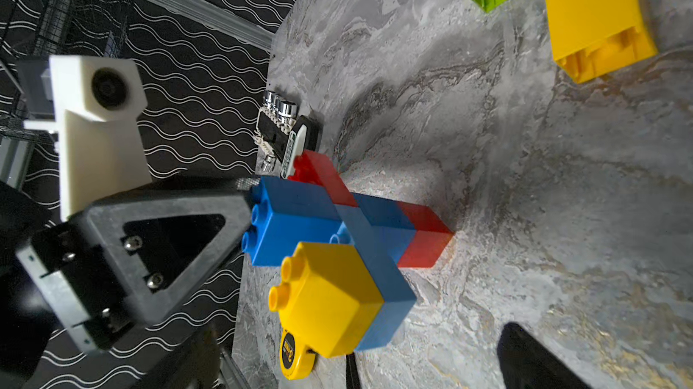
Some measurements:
1. If the yellow end brick at column 598, row 28 is towed to the right on screen, is it being pulled toward the blue brick at column 296, row 215?
No
2. Which way do you tap the blue brick at column 296, row 215, left or right in this view, to open the gap between it and the yellow end brick at column 598, row 28?
Left
3. Reading the picture as a north-up map, is the yellow end brick at column 598, row 28 further north than the blue brick at column 296, row 215?
Yes
